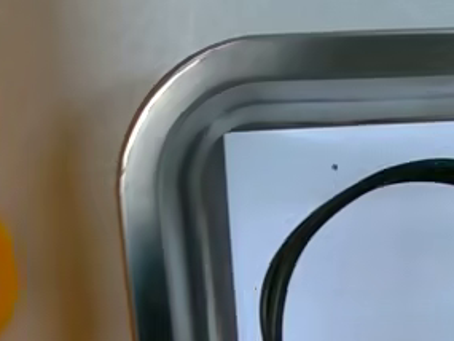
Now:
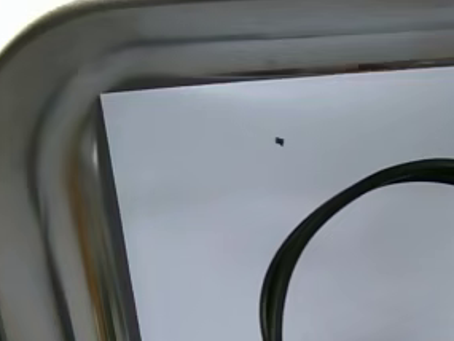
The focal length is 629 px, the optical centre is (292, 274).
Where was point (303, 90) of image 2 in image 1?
[351, 134]
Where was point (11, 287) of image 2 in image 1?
[173, 252]
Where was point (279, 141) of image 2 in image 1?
[334, 166]
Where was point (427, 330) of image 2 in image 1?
[430, 299]
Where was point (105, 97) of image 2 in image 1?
[225, 136]
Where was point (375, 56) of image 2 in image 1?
[397, 114]
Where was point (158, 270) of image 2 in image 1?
[250, 252]
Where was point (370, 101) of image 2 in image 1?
[393, 142]
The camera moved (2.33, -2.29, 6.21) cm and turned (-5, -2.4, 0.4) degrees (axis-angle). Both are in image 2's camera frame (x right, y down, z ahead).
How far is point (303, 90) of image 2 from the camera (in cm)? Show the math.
Match in image 1: (351, 134)
Lens distortion: small
Corrected for the turn = (351, 134) rotated by (5, 2.4, -0.4) degrees = (378, 74)
Disparity in x = 378 - 303 = 75 px
Pixels from centre = 378 - 292 = 86 px
Depth = (focal length * move right - pixels from centre * move ahead) / disparity = (629 * 2.33 - 86 * 6.21) / 75 = (1465.57 - 534.06) / 75 = 931.51 / 75 = 12.4 cm
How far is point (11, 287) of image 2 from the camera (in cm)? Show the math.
Match in image 1: (173, 252)
Lens distortion: small
Corrected for the turn = (173, 252) rotated by (5, 2.4, -0.4) degrees = (199, 198)
Disparity in x = 199 - 11 = 188 px
Pixels from centre = 199 - 292 = -93 px
Depth = (focal length * move right - pixels from centre * move ahead) / disparity = (629 * 2.33 - (-93) * 6.21) / 188 = (1465.57 - (-577.53)) / 188 = 2043.1 / 188 = 10.9 cm
